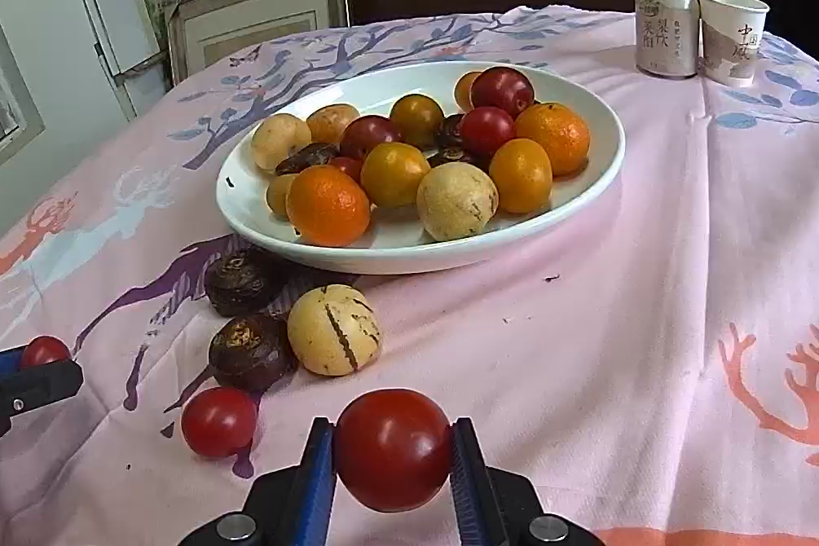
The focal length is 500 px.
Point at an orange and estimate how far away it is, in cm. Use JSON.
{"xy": [325, 201], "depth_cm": 24.5}
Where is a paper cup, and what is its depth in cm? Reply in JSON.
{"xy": [733, 18], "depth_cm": 31.4}
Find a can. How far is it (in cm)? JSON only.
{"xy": [665, 6], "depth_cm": 34.6}
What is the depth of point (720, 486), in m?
0.142
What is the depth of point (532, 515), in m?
0.083
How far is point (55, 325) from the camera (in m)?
0.292
